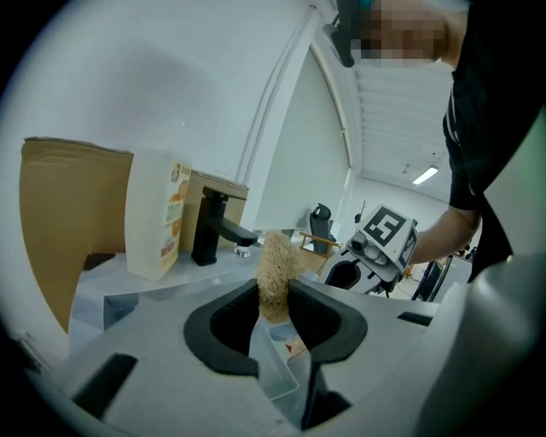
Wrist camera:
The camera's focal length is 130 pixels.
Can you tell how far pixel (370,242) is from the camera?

Looks like 17.0 cm.

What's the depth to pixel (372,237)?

The depth is 16.7 cm.

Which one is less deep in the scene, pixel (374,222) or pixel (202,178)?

The nearer one is pixel (374,222).

